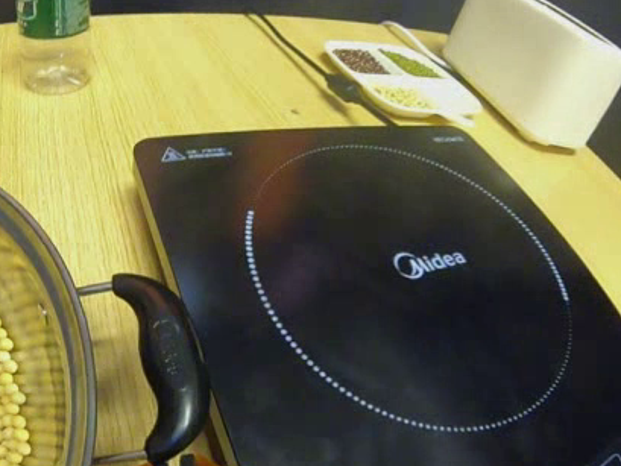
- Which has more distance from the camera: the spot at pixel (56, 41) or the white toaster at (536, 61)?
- The white toaster at (536, 61)
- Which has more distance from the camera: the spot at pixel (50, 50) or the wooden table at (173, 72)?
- The wooden table at (173, 72)
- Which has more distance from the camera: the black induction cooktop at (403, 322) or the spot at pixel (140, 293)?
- The black induction cooktop at (403, 322)
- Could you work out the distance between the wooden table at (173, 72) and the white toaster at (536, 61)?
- 38.8 cm
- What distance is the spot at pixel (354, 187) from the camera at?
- 27.5 cm
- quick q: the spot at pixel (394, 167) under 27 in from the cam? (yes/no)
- Yes
